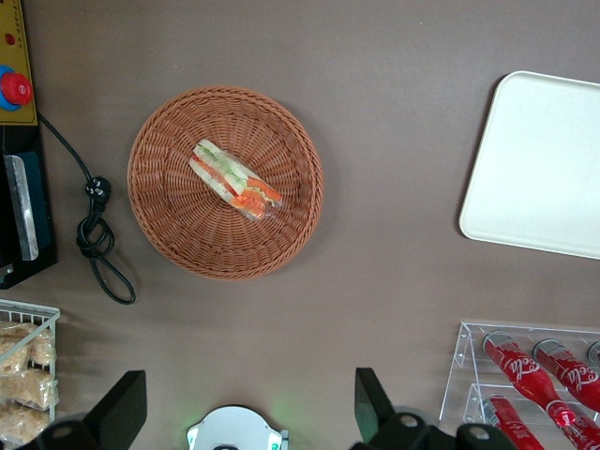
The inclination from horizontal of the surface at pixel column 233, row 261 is 50°.
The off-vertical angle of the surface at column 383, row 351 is 90°.
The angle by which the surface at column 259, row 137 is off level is 4°.
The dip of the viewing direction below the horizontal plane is 75°.
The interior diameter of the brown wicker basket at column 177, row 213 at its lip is 27.4cm.
